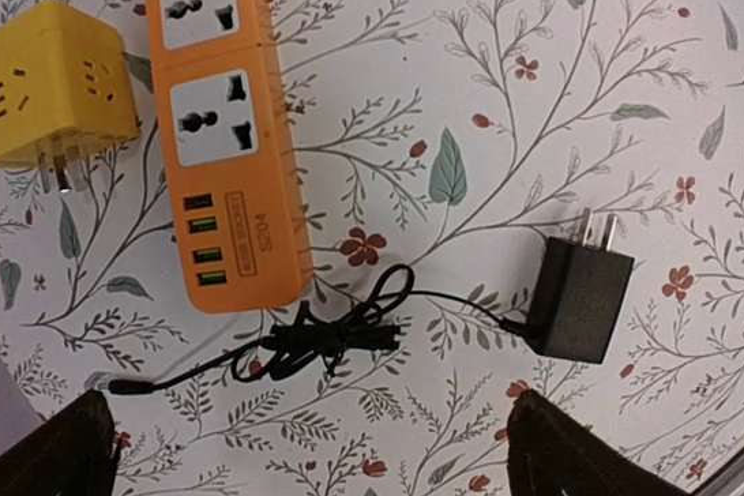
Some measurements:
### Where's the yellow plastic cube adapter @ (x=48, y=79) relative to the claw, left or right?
Left

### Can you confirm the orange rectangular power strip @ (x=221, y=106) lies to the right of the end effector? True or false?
False

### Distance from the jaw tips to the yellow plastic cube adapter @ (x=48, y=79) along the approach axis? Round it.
10 centimeters

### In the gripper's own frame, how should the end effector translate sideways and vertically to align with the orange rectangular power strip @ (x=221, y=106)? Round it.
4 centimeters left and 4 centimeters up

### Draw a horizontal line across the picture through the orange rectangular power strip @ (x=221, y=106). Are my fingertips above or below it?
Below

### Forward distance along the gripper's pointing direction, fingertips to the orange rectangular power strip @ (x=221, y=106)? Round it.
11 centimeters

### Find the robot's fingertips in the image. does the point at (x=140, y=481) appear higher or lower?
Lower

